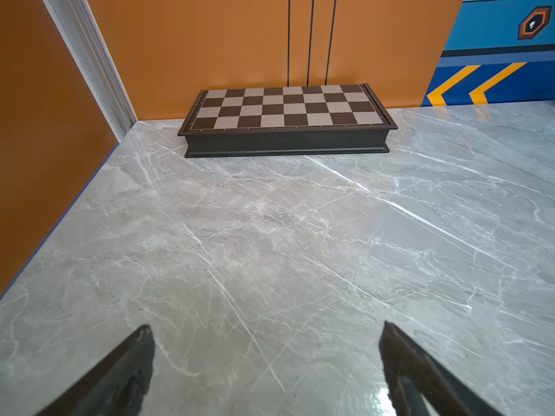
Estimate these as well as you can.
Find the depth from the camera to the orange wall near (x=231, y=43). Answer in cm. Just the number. 39.7
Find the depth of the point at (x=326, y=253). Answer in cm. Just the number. 24.4
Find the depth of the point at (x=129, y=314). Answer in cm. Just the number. 20.5
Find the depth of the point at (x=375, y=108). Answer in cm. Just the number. 37.1
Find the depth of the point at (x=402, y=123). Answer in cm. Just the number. 41.3
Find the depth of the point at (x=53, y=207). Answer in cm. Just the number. 31.7
